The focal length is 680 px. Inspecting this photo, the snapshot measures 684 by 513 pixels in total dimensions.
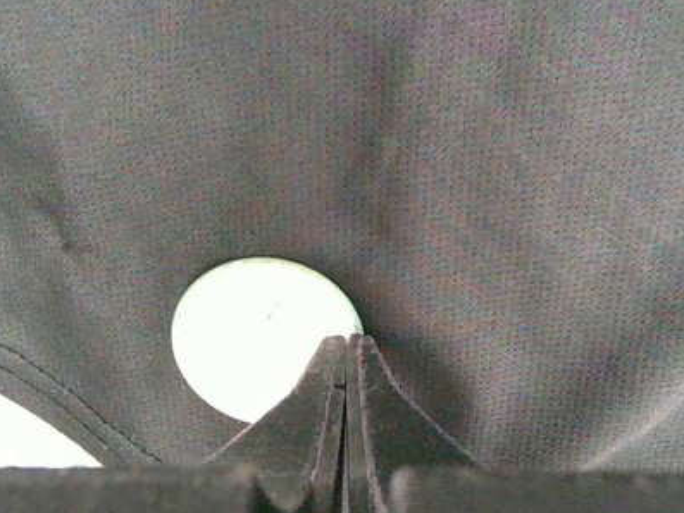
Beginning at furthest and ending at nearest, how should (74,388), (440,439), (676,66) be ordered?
(74,388)
(676,66)
(440,439)

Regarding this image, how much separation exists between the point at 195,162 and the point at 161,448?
76 millimetres

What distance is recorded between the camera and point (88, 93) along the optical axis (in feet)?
0.45

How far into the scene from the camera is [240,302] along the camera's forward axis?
0.497 feet

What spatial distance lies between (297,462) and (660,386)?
0.326ft

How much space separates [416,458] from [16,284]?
11.4 centimetres

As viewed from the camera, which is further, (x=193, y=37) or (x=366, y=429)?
(x=193, y=37)

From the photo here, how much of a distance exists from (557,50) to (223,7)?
0.204ft

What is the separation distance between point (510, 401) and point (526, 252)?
0.121 ft

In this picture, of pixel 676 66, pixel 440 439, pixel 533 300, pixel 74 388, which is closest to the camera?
pixel 440 439

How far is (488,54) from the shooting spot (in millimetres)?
125

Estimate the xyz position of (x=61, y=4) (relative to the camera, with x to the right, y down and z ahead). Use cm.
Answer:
(-5.4, -4.9, 13.1)

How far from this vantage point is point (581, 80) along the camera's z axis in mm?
124

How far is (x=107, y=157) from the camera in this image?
14.2 cm

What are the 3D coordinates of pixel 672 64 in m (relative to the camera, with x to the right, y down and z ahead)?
(0.060, -0.035, 0.121)

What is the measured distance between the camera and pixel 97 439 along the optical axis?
172 mm

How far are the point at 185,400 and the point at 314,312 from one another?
4.2cm

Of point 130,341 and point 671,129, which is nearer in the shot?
point 671,129

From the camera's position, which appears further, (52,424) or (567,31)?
(52,424)

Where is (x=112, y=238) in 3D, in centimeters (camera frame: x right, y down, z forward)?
(-5.0, -0.4, 14.9)

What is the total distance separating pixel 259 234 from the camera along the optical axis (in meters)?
0.14

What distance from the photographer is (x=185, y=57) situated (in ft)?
0.43

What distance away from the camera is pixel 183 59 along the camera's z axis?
13.2 centimetres
